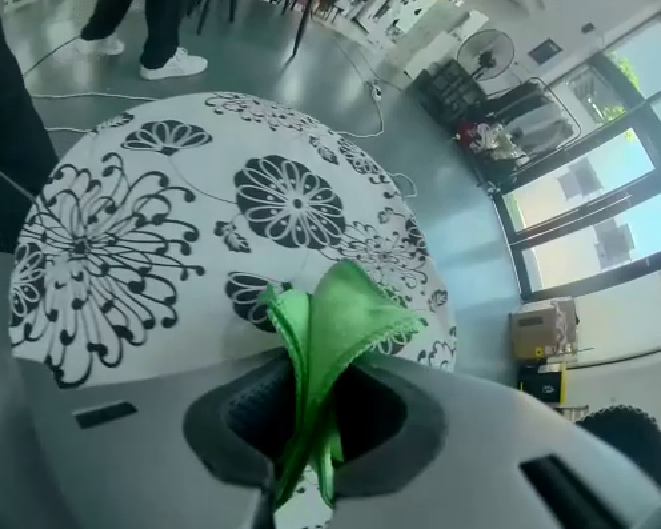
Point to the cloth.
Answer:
(327, 324)

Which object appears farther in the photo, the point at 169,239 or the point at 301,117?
the point at 301,117

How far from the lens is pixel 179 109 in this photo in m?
0.116

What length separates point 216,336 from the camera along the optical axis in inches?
4.51

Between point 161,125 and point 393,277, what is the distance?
25.1cm

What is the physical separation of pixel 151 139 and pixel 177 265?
4.01 inches

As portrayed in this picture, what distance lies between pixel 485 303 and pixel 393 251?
168.6 cm

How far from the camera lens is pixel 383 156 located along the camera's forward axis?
1.059m

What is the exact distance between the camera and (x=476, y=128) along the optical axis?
200.1 cm

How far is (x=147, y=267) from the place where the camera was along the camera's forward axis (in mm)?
98

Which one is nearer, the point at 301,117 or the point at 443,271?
the point at 301,117

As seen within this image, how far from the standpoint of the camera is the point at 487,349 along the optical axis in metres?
1.269

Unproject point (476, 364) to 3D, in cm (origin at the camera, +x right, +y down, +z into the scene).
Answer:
(98.3, 68.3, 114.2)

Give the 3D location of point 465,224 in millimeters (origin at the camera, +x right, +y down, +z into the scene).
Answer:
(1114, -311, 1475)

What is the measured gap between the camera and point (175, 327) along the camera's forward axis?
0.102 meters

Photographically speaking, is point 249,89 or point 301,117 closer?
point 301,117

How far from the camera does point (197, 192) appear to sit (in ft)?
0.397

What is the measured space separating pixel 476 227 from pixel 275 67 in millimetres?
2010
